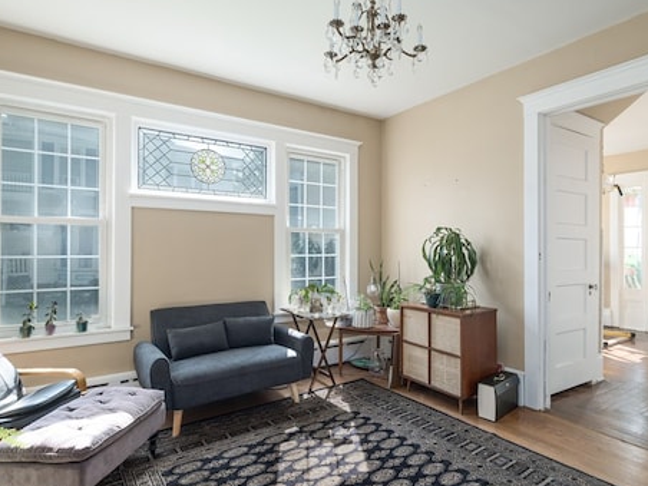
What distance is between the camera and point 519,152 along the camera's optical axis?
3.40 m

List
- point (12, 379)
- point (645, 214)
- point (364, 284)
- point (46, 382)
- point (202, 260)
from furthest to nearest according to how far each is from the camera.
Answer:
point (645, 214) → point (364, 284) → point (202, 260) → point (46, 382) → point (12, 379)

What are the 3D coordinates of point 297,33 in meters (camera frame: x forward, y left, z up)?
(3.08, 0.18, 1.52)

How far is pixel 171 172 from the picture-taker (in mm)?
3894

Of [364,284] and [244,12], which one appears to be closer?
[244,12]

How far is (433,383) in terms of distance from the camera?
349 cm

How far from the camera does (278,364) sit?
3.33 metres

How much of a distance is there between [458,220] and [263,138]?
209cm

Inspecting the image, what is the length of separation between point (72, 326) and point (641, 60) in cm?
455

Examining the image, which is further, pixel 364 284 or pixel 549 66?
pixel 364 284

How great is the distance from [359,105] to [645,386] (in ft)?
13.0

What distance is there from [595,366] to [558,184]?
1.83 metres

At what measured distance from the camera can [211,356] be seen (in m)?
3.39

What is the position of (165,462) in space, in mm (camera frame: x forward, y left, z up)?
(2645, 960, -1347)

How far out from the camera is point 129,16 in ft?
9.73

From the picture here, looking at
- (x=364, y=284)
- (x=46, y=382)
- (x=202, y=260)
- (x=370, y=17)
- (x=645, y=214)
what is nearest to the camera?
(x=370, y=17)

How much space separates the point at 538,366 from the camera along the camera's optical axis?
3.24 meters

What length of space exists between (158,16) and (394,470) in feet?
10.8

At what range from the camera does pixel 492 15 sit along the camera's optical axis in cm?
274

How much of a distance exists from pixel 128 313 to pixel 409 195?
2.97 meters

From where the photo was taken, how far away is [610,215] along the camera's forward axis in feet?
21.2

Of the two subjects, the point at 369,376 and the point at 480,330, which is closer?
the point at 480,330

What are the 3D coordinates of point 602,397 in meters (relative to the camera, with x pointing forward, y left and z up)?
(3.46, -2.44, -1.35)
